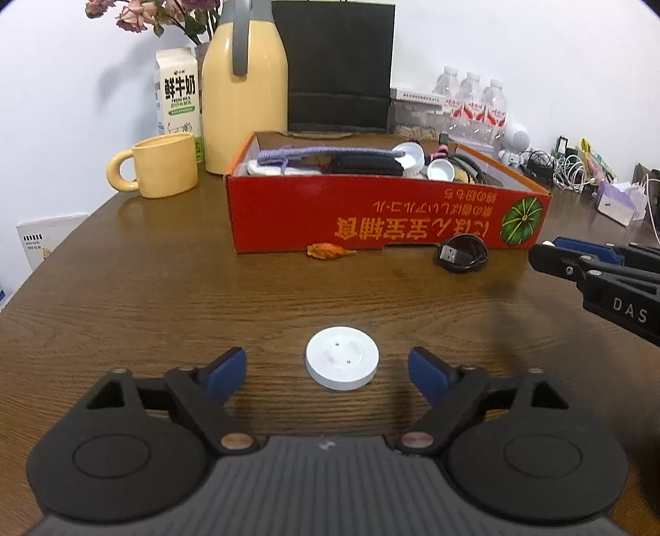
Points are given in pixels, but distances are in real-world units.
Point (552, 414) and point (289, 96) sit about 599 millimeters from each other.
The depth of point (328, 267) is 250 millimeters.
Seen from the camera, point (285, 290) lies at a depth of 223 millimeters.
